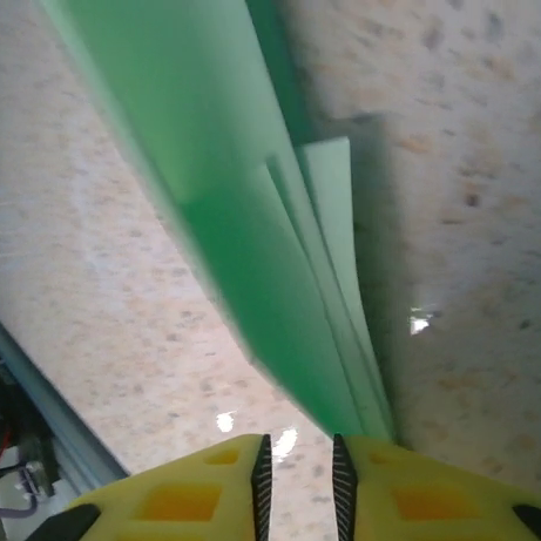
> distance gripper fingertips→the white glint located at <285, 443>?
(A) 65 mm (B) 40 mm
(B) 40 mm
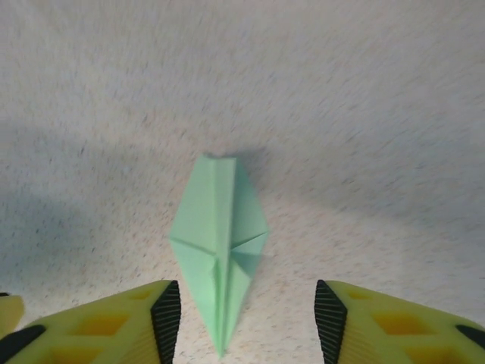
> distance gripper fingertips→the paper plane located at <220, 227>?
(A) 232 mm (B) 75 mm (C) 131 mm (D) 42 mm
(A) 232 mm
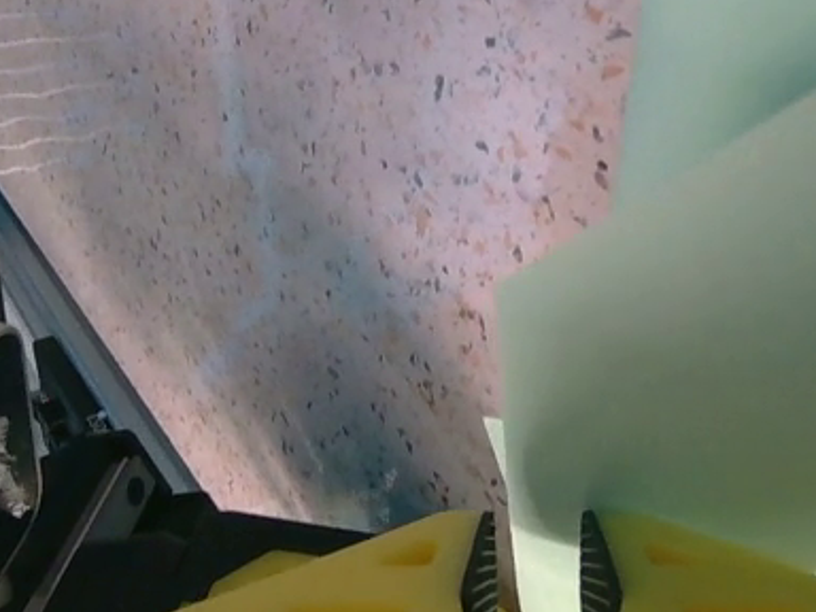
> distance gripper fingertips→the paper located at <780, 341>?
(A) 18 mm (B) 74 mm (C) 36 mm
(C) 36 mm
